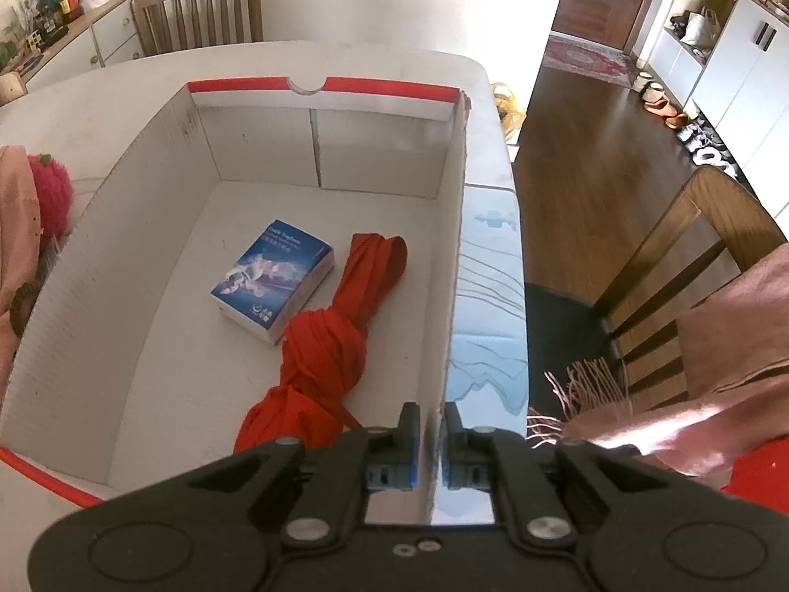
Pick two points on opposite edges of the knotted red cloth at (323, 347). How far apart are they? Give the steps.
Actual span ≈ 4.9 cm
Edges: (285, 330), (364, 365)
Span in the image = √((364 − 285)² + (365 − 330)²) = 86 px
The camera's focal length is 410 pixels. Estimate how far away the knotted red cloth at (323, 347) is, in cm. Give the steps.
Distance from the camera = focal length × actual span / span in the image = 410 × 4.9 / 86 = 23.4 cm
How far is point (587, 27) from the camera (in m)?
2.177
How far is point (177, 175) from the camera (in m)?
0.253
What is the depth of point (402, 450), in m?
0.099
